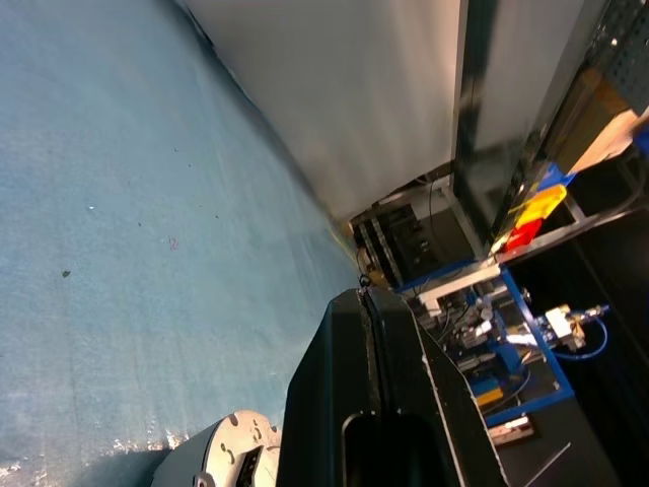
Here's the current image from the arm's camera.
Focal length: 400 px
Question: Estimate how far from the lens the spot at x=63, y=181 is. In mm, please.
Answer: I'd estimate 200 mm.

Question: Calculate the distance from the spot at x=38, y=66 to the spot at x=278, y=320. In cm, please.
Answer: Approximately 27.7 cm.

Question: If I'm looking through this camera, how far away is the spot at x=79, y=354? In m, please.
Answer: I'd say 0.168 m.

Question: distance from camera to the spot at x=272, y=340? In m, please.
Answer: It's roughly 0.367 m from the lens.

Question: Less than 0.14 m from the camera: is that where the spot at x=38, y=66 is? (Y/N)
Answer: N

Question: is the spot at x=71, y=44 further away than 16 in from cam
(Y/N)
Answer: N

